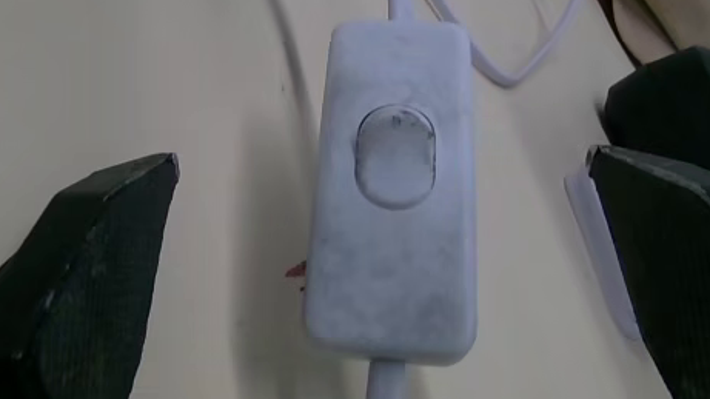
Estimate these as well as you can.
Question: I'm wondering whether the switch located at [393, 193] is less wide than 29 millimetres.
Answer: Yes

